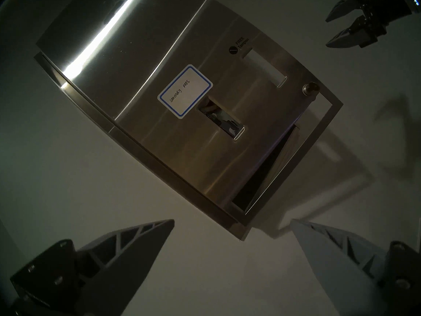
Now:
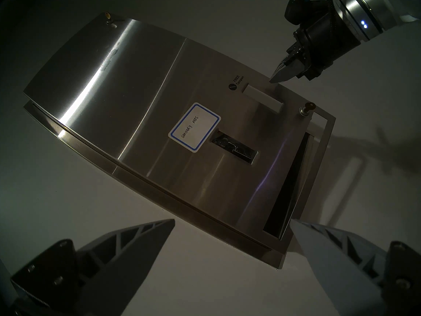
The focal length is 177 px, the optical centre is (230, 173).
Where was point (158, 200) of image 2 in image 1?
[145, 162]
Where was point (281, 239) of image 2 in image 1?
[247, 213]
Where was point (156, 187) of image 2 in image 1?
[145, 150]
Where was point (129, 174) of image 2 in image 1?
[123, 135]
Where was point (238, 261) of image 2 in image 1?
[207, 227]
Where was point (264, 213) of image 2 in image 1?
[237, 189]
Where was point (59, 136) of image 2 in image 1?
[65, 90]
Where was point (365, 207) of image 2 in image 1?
[335, 205]
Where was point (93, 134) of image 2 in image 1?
[96, 93]
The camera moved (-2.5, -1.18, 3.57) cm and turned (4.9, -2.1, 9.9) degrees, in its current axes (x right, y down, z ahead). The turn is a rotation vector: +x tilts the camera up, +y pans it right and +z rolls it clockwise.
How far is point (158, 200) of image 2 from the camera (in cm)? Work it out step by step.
In image 1: (145, 162)
Lens distortion: small
Corrected for the turn = (145, 162) rotated by (-4.9, 2.1, -9.9) degrees = (153, 191)
Disparity in y = 191 − 200 = -9 px, too small to triangulate
Depth by eye ≈ 28.3 cm
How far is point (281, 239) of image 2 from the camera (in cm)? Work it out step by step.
In image 1: (247, 213)
Lens distortion: small
Corrected for the turn = (247, 213) rotated by (-4.9, 2.1, -9.9) degrees = (262, 225)
Disparity in x = 262 − 281 = -19 px
Pixels from centre = 262 − 230 = 32 px
Depth = (focal length × move right − pixels from centre × move ahead) / disparity = (177 × (-2.5) − 32 × 3.57) / (-19) = (-442.5 − 114.24) / (-19) = -556.74 / (-19) = 29.3 cm
